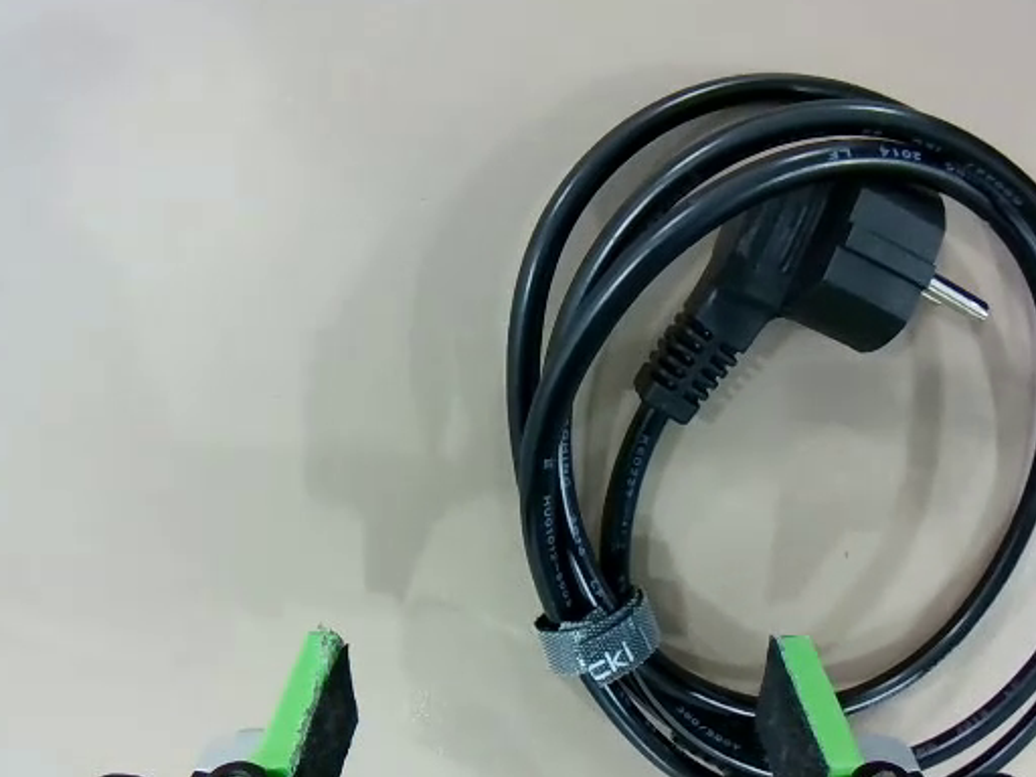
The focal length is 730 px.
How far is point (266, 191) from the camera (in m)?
0.146
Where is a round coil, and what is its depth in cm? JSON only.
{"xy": [547, 438], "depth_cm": 13.4}
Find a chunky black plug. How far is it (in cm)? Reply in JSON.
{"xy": [869, 247], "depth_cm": 11.6}
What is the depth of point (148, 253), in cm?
15.0
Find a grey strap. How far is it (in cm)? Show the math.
Position in the image: (591, 650)
Endpoints: (548, 661), (655, 624)
Apparent span = sqrt((655 - 548)^2 + (661 - 624)^2) = 113 px
Actual span: about 2.4 cm
Depth = focal length * actual span / apparent span = 730 * 2.4 / 113 = 15.5 cm
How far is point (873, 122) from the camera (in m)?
0.111
